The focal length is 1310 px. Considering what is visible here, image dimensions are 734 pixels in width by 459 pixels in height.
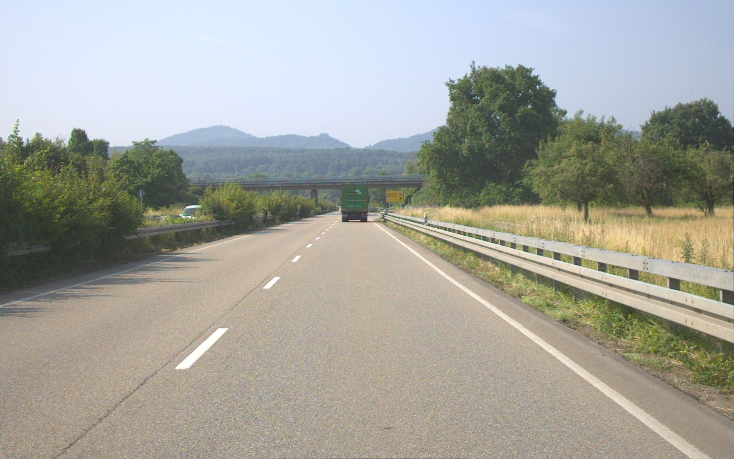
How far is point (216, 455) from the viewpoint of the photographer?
7982 mm

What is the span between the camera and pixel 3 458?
782 centimetres

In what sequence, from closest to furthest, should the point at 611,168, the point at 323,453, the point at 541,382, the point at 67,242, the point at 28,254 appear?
the point at 323,453, the point at 541,382, the point at 28,254, the point at 67,242, the point at 611,168

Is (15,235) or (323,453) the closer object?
(323,453)

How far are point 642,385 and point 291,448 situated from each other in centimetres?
401

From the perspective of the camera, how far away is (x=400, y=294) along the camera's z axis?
22.4 meters

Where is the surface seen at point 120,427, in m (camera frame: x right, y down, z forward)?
(-1.66, 1.37, 8.91)

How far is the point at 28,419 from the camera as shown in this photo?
9300 mm

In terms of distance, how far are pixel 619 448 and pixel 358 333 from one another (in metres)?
7.45

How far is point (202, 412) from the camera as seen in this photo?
9.65 meters

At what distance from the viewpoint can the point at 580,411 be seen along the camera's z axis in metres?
9.90

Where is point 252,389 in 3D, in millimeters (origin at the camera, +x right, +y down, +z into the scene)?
(-924, 1356, 10834)

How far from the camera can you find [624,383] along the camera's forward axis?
11379 millimetres

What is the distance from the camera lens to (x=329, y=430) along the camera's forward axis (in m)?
8.96

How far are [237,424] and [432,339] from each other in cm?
622

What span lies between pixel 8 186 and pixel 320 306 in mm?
9311

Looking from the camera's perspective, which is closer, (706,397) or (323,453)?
(323,453)

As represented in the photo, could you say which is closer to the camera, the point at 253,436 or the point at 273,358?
the point at 253,436

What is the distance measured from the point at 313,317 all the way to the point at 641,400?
788 cm

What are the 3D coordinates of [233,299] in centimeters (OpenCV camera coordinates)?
(-207, 118, 2072)

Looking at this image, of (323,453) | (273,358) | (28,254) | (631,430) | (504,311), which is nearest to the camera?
(323,453)

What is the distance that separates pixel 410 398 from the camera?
10.3 metres

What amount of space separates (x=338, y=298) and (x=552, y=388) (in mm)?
10371
